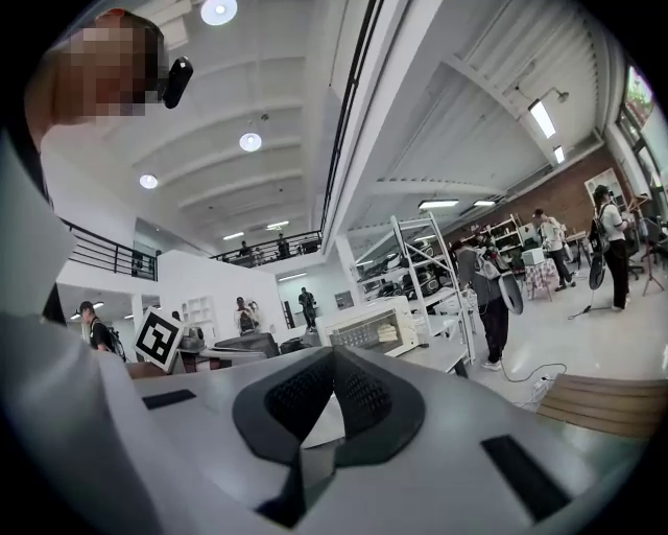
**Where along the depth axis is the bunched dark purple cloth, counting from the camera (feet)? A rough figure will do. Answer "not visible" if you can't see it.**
not visible

**whether pixel <236, 307> is farther from the viewer than the toaster oven
Write 1 for yes and 0 for no. Answer "not visible" if you can't see it.**
1

